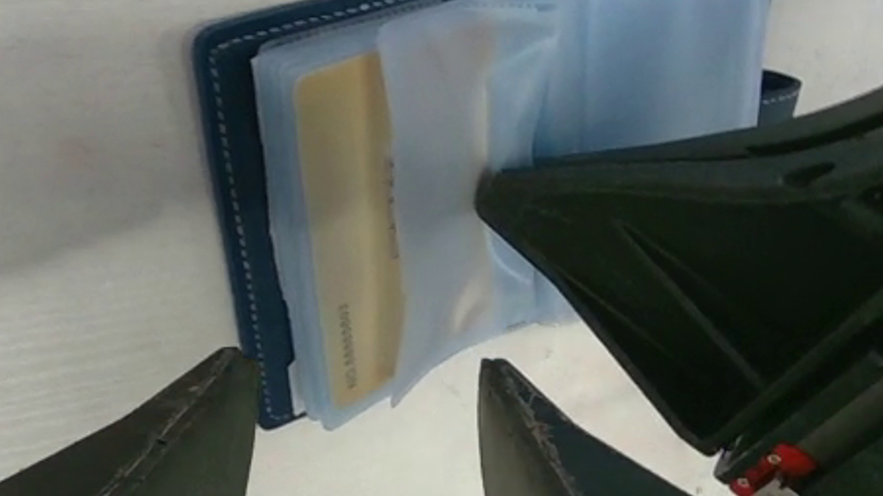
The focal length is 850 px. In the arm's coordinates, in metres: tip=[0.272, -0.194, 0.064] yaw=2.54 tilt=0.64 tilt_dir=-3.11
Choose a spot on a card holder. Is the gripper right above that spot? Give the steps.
Card holder: pixel (479, 30)
Going straight down, the gripper lands at: (248, 248)
Gap right in the picture ≈ 0.057 m
Gap up in the picture ≈ 0.042 m
Picture right, in the arm's axes = (cos(yaw), sin(yaw)) = (cos(2.54), sin(2.54)) = (-0.824, 0.566)
Picture up, in the arm's axes = (-sin(yaw), cos(yaw)) = (-0.566, -0.824)
Move = gap right * picture right + gap up * picture up = 0.057 * (-0.824, 0.566) + 0.042 * (-0.566, -0.824) = (-0.071, -0.002) m
Goal = tip + move = (0.272, -0.194) + (-0.071, -0.002) = (0.201, -0.196) m
Distance to move = sqrt((-0.071)^2 + (-0.002)^2) = 0.071 m
Lined up (within 0.02 m)? 0.071 >= 0.02, so no
